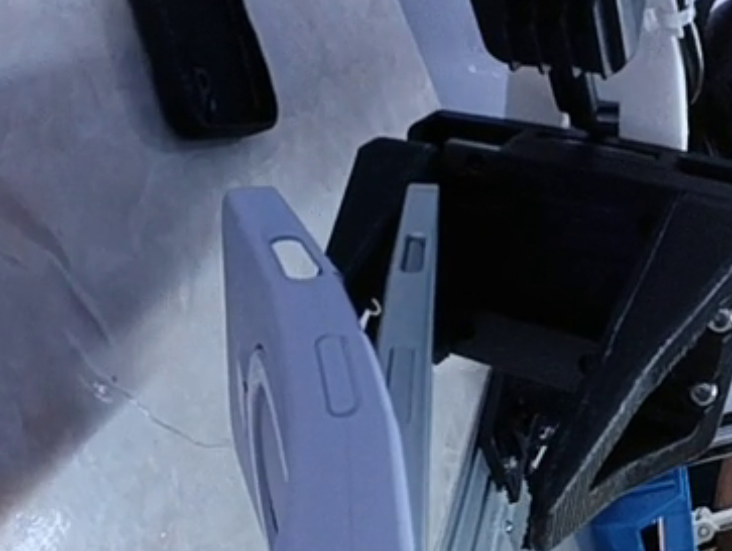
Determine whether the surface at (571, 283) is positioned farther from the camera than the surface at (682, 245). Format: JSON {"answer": true}
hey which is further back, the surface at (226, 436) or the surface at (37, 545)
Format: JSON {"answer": "surface at (226, 436)"}
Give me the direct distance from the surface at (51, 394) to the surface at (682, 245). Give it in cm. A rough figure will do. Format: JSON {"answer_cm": 16}
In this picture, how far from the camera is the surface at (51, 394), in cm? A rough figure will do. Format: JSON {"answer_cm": 18}
